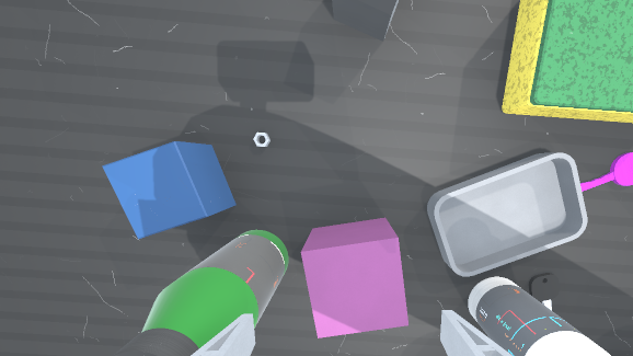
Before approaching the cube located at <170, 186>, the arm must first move 0.104 m left and 0.055 m up.
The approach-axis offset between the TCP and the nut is 0.101 m.
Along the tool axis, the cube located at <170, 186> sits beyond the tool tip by 0.059 m.
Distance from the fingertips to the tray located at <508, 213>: 0.162 m.
